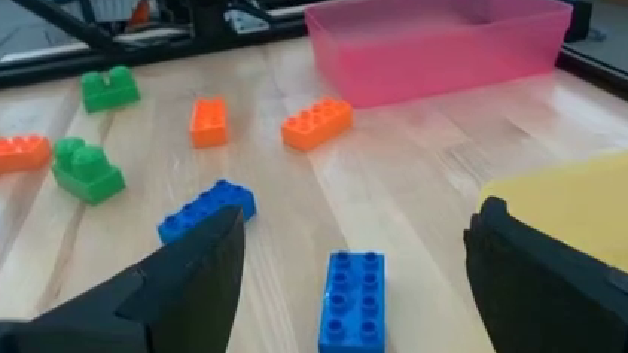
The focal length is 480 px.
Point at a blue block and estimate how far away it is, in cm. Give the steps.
Pixel: (353, 303)
Endpoints: (322, 312), (384, 312)
Apparent size = 384 − 322 = 62 px
Real size ≈ 3.1 cm
Distance = focal length × real size ÷ apparent size = 480 × 3.1 ÷ 62 = 24.0 cm
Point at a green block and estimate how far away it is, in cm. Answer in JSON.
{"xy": [85, 173], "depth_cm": 37.5}
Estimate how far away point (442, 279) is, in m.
0.276
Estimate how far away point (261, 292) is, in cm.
28.1
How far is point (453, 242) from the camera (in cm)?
30.2
